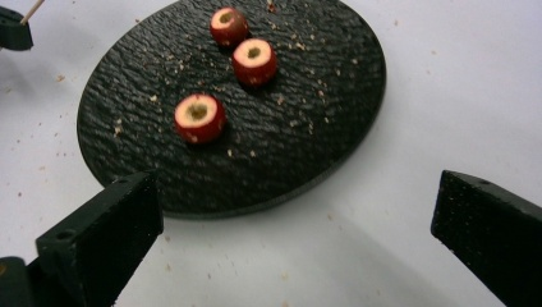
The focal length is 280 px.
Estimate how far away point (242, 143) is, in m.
0.172
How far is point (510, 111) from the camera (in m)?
0.168
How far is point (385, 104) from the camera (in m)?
0.185
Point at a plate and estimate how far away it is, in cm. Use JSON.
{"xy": [320, 120], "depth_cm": 16.8}
